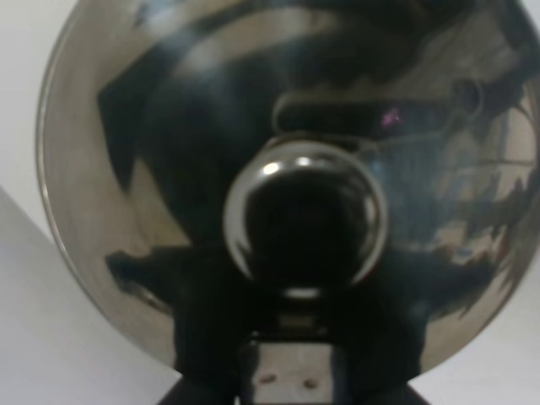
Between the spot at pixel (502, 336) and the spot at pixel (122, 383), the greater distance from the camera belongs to the spot at pixel (122, 383).
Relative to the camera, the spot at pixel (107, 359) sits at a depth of 15.1 inches.
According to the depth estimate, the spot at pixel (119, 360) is 15.2 inches from the camera.
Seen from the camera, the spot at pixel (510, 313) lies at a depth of 9.9 inches.
